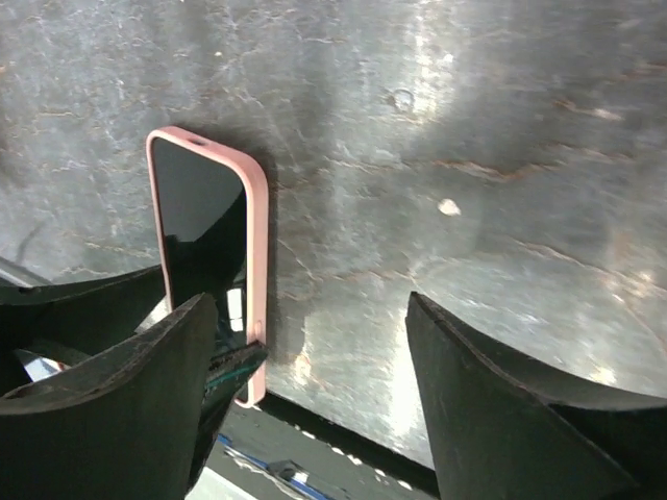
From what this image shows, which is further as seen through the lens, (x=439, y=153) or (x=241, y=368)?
(x=241, y=368)

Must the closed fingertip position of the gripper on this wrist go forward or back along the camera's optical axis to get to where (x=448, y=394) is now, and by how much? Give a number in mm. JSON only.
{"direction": "back", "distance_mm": 46}

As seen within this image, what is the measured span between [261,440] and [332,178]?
217mm

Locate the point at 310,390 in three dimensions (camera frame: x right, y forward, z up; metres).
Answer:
(-0.014, 0.261, -0.082)

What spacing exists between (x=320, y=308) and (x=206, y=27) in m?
0.136

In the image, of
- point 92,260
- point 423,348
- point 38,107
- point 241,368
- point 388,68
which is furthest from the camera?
point 92,260

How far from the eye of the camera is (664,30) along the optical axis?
0.113 m

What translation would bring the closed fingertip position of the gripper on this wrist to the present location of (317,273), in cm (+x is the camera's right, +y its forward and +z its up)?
(0.0, 6.5, 0.7)

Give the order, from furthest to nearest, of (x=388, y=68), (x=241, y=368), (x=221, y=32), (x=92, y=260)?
1. (x=92, y=260)
2. (x=241, y=368)
3. (x=221, y=32)
4. (x=388, y=68)

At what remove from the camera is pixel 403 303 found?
0.196 m

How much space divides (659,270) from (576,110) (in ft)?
0.180

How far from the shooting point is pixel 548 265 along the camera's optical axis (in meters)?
0.155

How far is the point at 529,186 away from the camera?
0.146 metres

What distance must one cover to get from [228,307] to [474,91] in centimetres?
15.9

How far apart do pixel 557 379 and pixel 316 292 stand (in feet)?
0.487

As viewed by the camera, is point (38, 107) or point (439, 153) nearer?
point (439, 153)

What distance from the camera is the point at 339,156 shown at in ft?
0.582

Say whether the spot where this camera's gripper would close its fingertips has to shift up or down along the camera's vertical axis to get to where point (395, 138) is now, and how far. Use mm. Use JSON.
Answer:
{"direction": "up", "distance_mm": 58}

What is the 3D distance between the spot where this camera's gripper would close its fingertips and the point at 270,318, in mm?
105

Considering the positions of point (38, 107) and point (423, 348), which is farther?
point (38, 107)

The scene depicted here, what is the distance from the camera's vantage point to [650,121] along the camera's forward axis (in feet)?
0.403

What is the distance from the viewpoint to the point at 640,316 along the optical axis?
5.81 inches

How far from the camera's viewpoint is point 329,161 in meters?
0.181

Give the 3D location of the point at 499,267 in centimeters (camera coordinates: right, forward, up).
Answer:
(6.0, 16.5, -0.6)

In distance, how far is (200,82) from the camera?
19.6 cm

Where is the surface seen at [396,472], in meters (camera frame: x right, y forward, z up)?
(0.036, 0.256, -0.127)

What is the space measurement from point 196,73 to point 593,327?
0.186 meters
